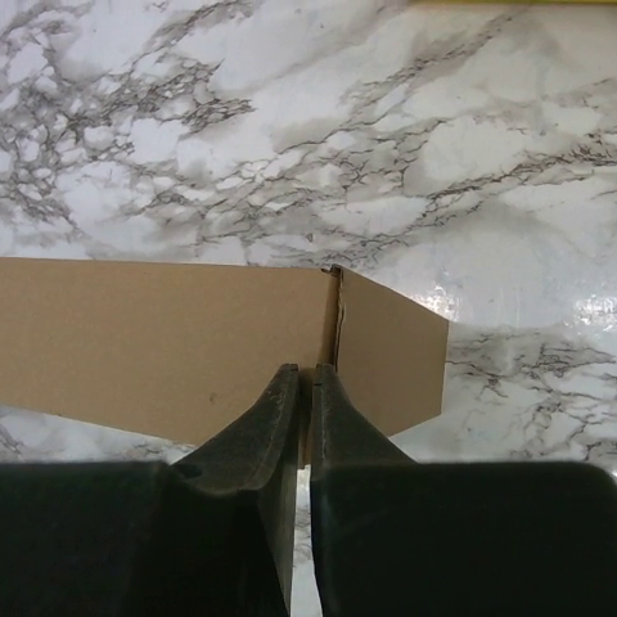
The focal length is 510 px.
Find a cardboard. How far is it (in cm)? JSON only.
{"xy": [162, 350], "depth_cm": 17.1}
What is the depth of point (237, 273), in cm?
16.6
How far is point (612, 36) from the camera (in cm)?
29.7
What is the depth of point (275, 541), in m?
0.084
